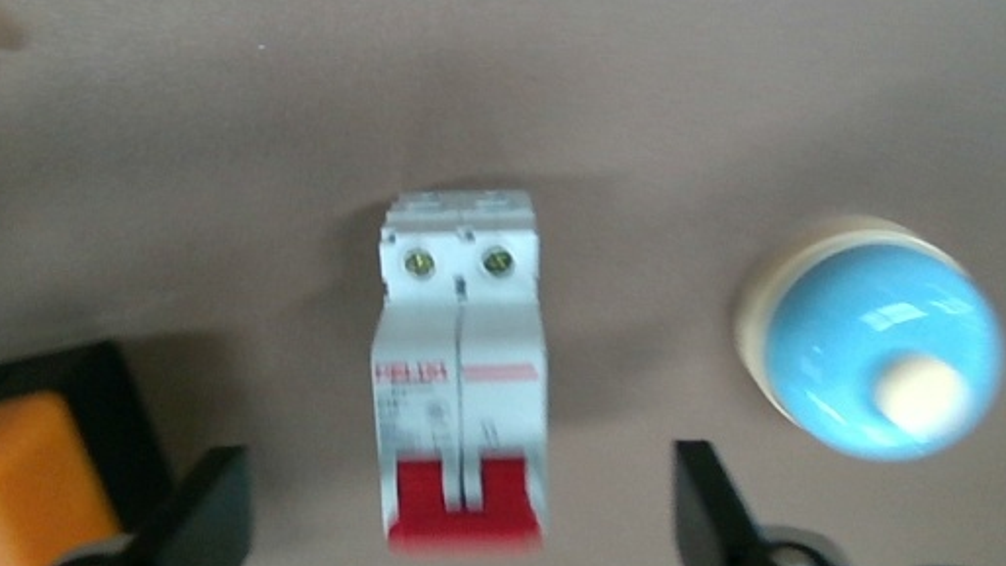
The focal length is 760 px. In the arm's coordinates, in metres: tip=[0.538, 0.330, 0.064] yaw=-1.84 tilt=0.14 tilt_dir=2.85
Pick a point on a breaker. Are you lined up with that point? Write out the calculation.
Breaker: pixel (458, 380)
Going straight down, the gripper lands at: (461, 461)
Gap right in the picture ≈ 0.001 m
Gap up in the picture ≈ 0.023 m
Picture right, in the arm's axes = (cos(yaw), sin(yaw)) = (cos(-1.84), sin(-1.84)) = (-0.266, -0.964)
Picture up, in the arm's axes = (-sin(yaw), cos(yaw)) = (0.964, -0.266)
Move = gap right × picture right + gap up × picture up = 0.001 × (-0.266, -0.964) + 0.023 × (0.964, -0.266) = (0.022, -0.007) m
New position = tip + move = (0.538, 0.330) + (0.022, -0.007) = (0.560, 0.323) m
Length of the move = √(0.022² + (-0.007)²) = 0.023 m
Lined up (within 0.02 m)? 0.023 ≥ 0.02, so no
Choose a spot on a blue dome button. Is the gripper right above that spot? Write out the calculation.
Blue dome button: pixel (869, 361)
Going straight down, the gripper lands at: (461, 461)
Gap right in the picture ≈ 0.099 m
Gap up in the picture ≈ 0.010 m
Picture right, in the arm's axes = (cos(yaw), sin(yaw)) = (cos(-1.84), sin(-1.84)) = (-0.266, -0.964)
Picture up, in the arm's axes = (-sin(yaw), cos(yaw)) = (0.964, -0.266)
Move = gap right × picture right + gap up × picture up = 0.099 × (-0.266, -0.964) + 0.010 × (0.964, -0.266) = (-0.017, -0.098) m
New position = tip + move = (0.538, 0.330) + (-0.017, -0.098) = (0.521, 0.232) m
Length of the move = √((-0.017)² + (-0.098)²) = 0.099 m
Lined up (within 0.02 m)? 0.099 ≥ 0.02, so no
